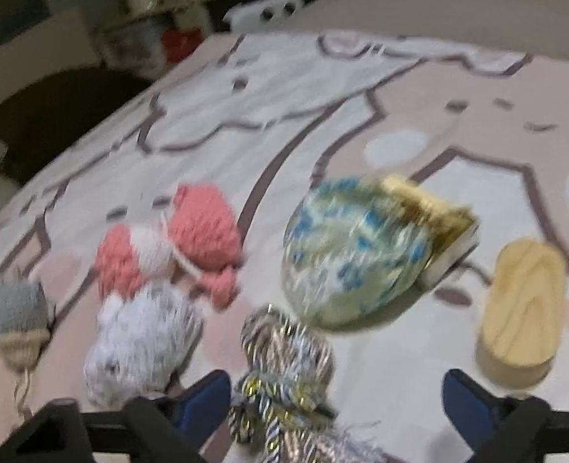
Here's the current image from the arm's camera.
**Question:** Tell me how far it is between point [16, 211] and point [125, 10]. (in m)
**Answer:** 1.537 m.

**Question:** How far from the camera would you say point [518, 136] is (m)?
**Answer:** 0.323 m.

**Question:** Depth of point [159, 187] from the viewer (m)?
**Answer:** 0.378 m.

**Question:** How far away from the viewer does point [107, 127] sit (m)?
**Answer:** 0.519 m.

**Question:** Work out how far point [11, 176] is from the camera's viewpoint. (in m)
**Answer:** 1.008 m.

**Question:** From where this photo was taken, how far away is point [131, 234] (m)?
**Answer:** 0.261 m.

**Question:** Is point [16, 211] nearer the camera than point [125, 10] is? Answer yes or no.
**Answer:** Yes.

